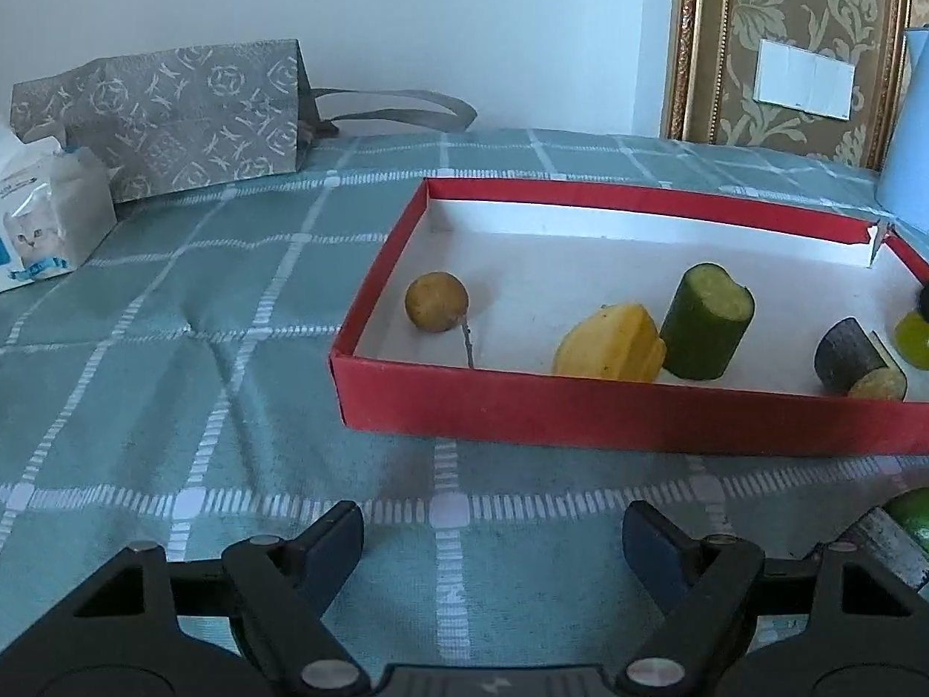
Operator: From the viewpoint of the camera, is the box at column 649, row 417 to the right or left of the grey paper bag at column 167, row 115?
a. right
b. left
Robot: a
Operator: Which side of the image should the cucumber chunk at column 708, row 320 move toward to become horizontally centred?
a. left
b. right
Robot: a
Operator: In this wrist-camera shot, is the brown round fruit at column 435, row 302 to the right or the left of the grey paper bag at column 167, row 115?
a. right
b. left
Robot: a
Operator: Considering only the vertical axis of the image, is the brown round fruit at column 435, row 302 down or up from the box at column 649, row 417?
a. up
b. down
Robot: a
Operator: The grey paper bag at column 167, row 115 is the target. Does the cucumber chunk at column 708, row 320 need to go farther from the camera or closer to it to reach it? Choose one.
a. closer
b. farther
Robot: b
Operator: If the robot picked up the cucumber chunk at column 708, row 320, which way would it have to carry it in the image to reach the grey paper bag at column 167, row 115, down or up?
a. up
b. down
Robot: a
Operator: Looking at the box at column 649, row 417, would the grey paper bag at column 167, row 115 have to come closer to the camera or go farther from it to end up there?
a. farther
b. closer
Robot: b
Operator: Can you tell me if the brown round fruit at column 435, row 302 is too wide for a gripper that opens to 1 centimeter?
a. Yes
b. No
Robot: a
